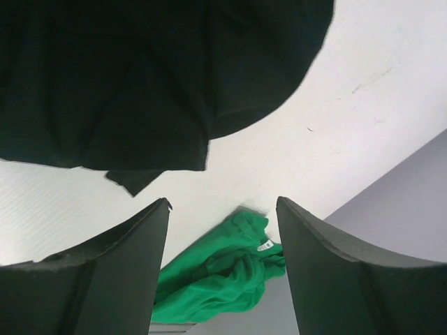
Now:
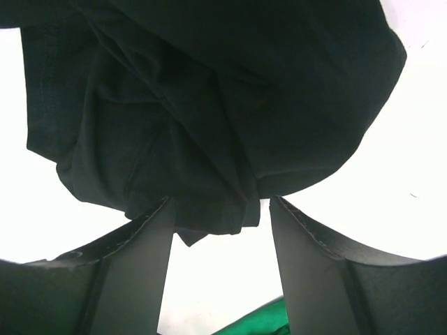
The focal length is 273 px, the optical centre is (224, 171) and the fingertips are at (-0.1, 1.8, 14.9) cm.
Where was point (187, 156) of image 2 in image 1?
[164, 97]
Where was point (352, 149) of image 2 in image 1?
[293, 88]
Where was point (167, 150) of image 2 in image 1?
[141, 91]
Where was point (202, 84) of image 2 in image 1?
[197, 19]
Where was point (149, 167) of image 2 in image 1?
[116, 110]
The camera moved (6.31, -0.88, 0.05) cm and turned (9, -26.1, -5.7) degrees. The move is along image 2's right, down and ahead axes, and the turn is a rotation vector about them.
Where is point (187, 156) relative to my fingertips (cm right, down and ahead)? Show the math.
In image 1: (164, 97)
Lens distortion: small
Corrected for the turn = (164, 97) rotated by (-9, 26.1, 5.7) degrees = (296, 142)
Parallax in x = 296 - 187 = 109 px
Pixels from centre = 296 - 224 = 72 px
Depth = (focal length × move right - pixels from centre × move ahead) / parallax = (273 × 6.31 - 72 × 0.05) / 109 = (1722.63 - 3.6) / 109 = 1719.03 / 109 = 15.8 cm
Right of the camera = (x - centre x) × depth / focal length = (187 - 224) × 15.8 / 273 = -2.1 cm
Down from the camera = (y - centre y) × depth / focal length = (156 - 171) × 15.8 / 273 = -0.9 cm
From the fingertips = (right, down, depth) - fingertips = (-2.1, -0.9, 15.8) - (-0.1, 1.8, 14.9) = (-2.0, -2.7, 0.9) cm
Between the fingers? no
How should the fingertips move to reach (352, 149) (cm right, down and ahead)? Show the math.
In image 1: (293, 88)
Lens distortion: small
Corrected for the turn = (293, 88) rotated by (-9, 26.1, 5.7) degrees = (457, 134)
Parallax in x = 457 - 352 = 105 px
Pixels from centre = 457 - 224 = 233 px
Depth = (focal length × move right - pixels from centre × move ahead) / parallax = (273 × 6.31 - 233 × 0.05) / 105 = (1722.63 - 11.65) / 105 = 1710.98 / 105 = 16.3 cm
Right of the camera = (x - centre x) × depth / focal length = (352 - 224) × 16.3 / 273 = 7.6 cm
Down from the camera = (y - centre y) × depth / focal length = (149 - 171) × 16.3 / 273 = -1.3 cm
From the fingertips = (right, down, depth) - fingertips = (7.6, -1.3, 16.3) - (-0.1, 1.8, 14.9) = (7.7, -3.1, 1.4) cm
Between the fingers? no
